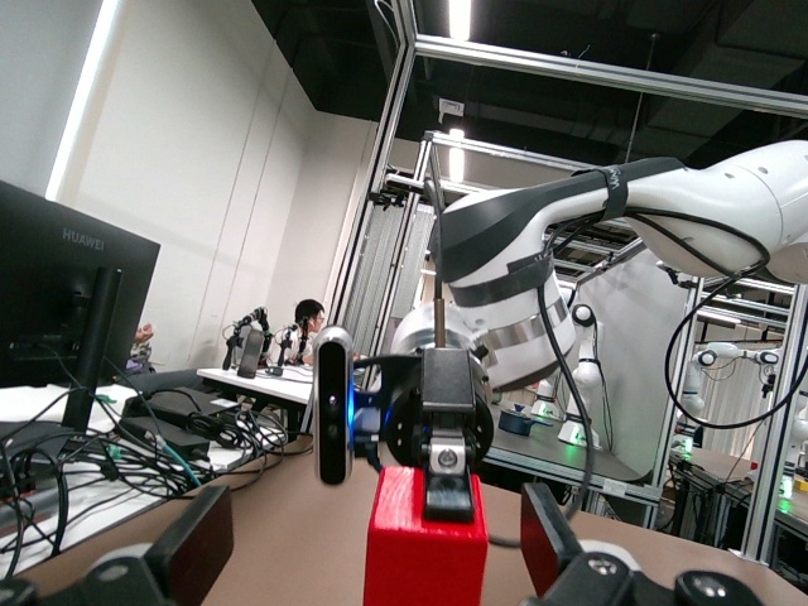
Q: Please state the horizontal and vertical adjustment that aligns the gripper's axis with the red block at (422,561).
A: 0.7 inches right, 2.2 inches down.
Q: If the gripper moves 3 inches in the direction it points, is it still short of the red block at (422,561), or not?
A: No.
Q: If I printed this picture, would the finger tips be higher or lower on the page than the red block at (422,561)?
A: Higher.
